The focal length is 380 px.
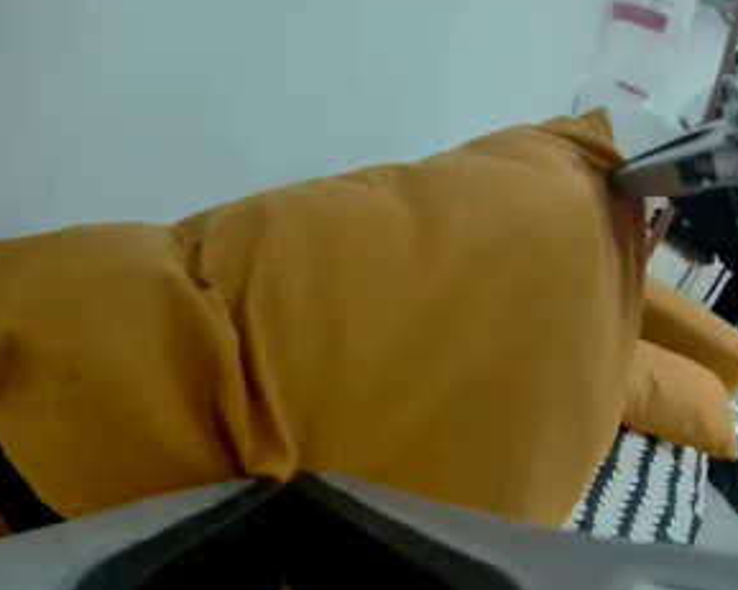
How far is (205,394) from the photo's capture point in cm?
10.2

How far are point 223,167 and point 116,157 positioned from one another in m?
0.088

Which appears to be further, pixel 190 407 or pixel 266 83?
pixel 266 83

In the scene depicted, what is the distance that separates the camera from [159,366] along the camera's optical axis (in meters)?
0.097

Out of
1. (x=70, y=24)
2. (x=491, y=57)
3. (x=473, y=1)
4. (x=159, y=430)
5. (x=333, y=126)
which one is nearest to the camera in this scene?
(x=159, y=430)

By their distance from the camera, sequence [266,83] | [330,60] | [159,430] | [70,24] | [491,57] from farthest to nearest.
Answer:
[491,57], [330,60], [266,83], [70,24], [159,430]

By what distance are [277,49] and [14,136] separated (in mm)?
197

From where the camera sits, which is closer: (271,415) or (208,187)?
(271,415)

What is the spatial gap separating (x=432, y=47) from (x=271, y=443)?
0.468 meters

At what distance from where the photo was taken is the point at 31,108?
0.487ft

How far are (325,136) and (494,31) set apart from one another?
14.56 inches

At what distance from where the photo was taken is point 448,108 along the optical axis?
0.513m

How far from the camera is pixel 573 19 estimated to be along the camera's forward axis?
0.774 m

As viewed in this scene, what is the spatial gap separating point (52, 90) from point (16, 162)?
4.6 cm

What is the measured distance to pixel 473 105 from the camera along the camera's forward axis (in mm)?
570

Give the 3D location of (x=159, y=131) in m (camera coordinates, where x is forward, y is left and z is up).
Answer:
(0.221, 0.136, 0.111)

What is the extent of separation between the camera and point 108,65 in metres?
0.172

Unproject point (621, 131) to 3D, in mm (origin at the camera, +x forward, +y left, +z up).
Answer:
(1078, -791, 487)

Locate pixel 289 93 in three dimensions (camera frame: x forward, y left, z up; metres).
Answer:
(0.292, 0.060, 0.167)

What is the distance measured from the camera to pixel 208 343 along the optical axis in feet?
0.340

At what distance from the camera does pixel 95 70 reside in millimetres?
167

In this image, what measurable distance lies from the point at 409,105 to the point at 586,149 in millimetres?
236

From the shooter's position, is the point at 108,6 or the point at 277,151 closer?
the point at 108,6
